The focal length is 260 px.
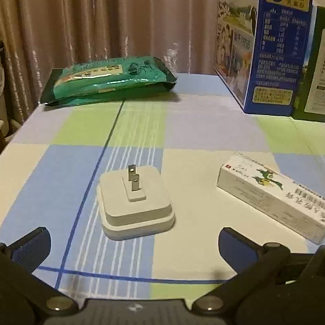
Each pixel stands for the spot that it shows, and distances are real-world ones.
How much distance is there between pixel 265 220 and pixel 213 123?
17.0cm

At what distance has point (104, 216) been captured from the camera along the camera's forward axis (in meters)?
0.194

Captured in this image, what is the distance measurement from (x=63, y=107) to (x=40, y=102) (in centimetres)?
3.8

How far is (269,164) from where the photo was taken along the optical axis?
0.278 meters

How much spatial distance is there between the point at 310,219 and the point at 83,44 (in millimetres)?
1136

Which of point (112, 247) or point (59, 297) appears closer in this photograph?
point (59, 297)

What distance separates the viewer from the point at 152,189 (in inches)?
8.21

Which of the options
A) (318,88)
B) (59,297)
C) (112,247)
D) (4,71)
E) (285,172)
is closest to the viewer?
(59,297)

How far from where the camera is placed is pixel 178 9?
1.039m

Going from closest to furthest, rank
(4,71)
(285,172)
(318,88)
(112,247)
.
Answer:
(112,247) → (285,172) → (318,88) → (4,71)

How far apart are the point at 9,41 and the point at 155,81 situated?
1018mm

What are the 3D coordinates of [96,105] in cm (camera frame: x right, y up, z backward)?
(-10.0, 8.7, -37.3)

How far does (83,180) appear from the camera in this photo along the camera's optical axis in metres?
0.245

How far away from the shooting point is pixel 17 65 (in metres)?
1.022

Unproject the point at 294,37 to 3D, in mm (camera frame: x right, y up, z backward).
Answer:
(192, 177, -297)

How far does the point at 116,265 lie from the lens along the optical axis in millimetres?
176

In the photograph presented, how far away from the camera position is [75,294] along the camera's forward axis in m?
0.153

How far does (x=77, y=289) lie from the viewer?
6.15 inches

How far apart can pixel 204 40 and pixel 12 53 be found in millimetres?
928

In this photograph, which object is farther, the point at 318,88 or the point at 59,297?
the point at 318,88

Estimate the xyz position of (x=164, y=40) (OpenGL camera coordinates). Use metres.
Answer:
(0.019, 0.583, -1.123)

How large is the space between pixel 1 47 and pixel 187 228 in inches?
48.48
